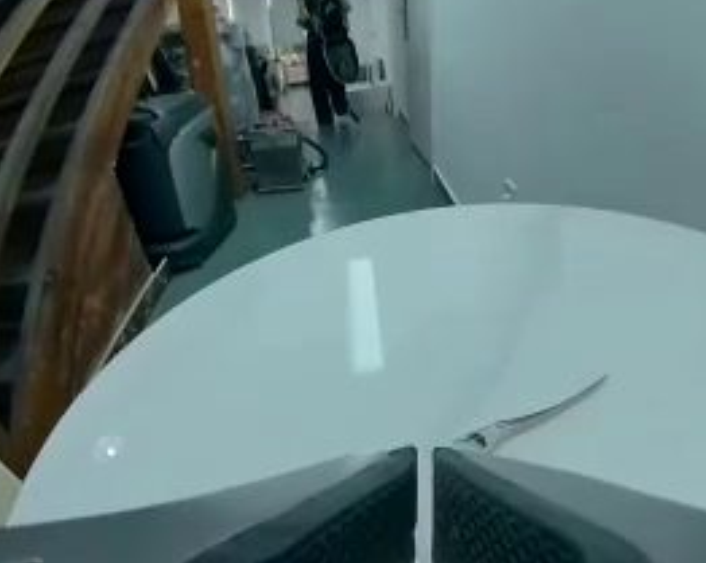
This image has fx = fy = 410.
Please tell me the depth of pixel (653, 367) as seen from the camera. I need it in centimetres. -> 18.7cm
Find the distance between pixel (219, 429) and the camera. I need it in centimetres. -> 21.0cm
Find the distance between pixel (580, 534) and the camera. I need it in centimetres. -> 5.7cm
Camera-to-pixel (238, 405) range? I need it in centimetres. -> 22.2cm
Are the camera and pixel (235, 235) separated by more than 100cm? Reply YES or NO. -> YES
